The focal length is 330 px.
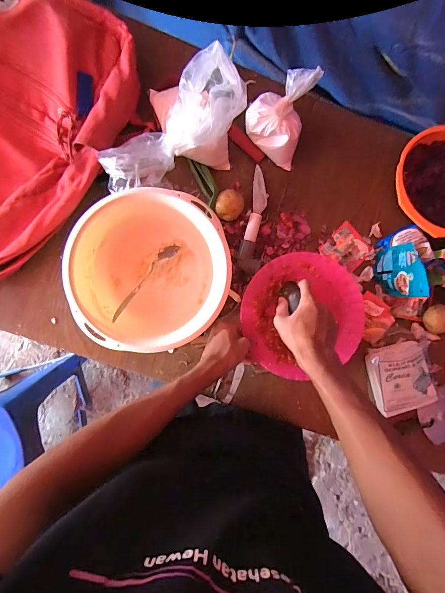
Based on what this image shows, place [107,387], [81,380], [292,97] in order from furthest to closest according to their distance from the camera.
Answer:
[107,387]
[81,380]
[292,97]

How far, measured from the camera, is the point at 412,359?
0.59 m

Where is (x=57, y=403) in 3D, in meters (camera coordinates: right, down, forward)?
(-0.644, 0.418, 1.296)

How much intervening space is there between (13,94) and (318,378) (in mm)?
659

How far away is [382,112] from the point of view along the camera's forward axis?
2.940 ft

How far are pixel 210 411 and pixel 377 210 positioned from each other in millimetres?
495

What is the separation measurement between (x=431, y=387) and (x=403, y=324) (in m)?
0.12

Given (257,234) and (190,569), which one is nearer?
(190,569)

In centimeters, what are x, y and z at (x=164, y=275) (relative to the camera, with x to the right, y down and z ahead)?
(-10.5, -3.8, 60.0)

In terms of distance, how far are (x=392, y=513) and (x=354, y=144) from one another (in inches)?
24.37

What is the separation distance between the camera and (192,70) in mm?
468

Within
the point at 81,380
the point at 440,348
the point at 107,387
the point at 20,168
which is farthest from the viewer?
the point at 107,387

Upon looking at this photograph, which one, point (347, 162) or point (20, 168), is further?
point (347, 162)

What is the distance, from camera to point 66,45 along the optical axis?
0.53 metres

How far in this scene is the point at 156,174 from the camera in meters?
0.55

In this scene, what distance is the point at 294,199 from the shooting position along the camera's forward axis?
2.091 feet

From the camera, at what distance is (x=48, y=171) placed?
0.55 m

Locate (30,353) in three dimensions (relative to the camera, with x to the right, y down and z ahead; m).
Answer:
(-0.740, 0.220, 1.279)

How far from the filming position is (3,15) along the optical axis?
511mm

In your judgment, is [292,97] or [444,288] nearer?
[292,97]

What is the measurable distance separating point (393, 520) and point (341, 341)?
336 millimetres

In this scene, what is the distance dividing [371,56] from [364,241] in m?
0.48

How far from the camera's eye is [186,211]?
0.53 metres
